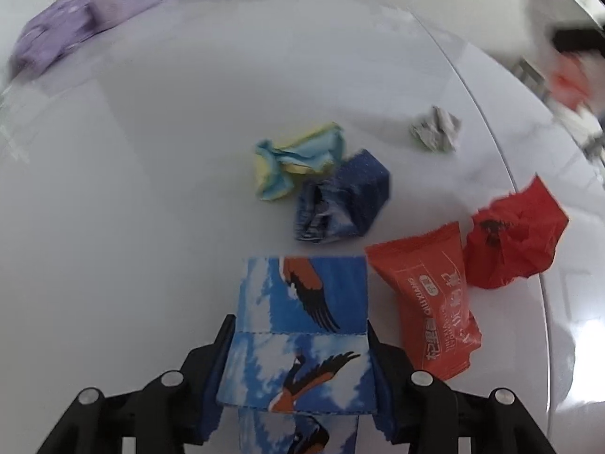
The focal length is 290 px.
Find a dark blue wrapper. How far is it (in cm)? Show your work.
Location: (342, 198)
Edges: (294, 230), (390, 178)
Size in pixels = √((390 - 294)² + (230 - 178)²) = 109 px
Physical size ≈ 5.5 cm
Distance = focal length × physical size / size in pixels = 290 × 5.5 / 109 = 14.6 cm
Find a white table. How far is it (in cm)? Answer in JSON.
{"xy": [112, 231], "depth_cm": 15.5}
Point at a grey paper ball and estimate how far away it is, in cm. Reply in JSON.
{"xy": [436, 131], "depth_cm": 17.4}
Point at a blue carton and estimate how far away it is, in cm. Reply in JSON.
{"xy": [300, 321], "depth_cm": 9.8}
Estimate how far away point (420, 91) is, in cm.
22.2
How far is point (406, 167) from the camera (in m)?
0.181
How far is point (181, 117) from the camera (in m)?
0.195
